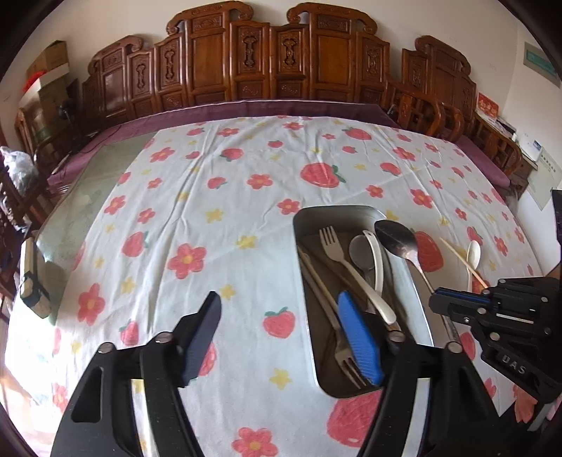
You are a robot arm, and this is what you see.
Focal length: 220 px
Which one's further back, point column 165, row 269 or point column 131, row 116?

point column 131, row 116

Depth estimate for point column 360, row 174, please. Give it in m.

0.392

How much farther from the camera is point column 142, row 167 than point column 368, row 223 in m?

0.144

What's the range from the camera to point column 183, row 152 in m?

0.446

